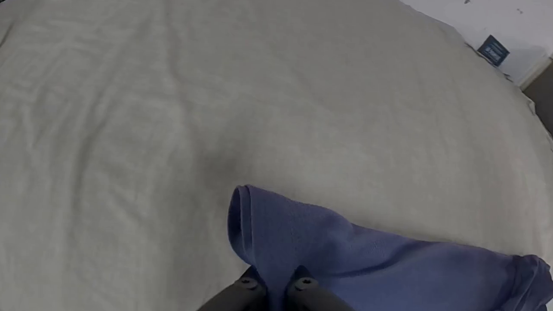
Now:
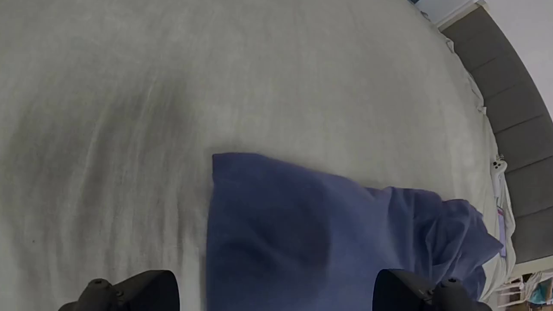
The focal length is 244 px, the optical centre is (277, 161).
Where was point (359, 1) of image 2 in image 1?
[465, 99]
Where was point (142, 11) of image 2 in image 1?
[369, 149]
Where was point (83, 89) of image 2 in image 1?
[358, 204]
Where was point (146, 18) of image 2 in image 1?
[372, 155]
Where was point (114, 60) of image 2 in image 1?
[367, 186]
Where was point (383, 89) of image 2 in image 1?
[485, 180]
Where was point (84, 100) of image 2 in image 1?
[360, 210]
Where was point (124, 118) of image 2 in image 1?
[379, 220]
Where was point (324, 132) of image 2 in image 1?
[457, 219]
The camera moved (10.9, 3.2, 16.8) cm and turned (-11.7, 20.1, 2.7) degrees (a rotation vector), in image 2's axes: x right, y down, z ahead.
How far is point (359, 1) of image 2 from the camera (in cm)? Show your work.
In image 1: (465, 99)
Lens distortion: too large to triangulate
Depth ~ 38.4 cm
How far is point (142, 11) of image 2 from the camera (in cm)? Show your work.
In image 1: (369, 149)
Lens distortion: too large to triangulate
Depth ~ 14.3 cm
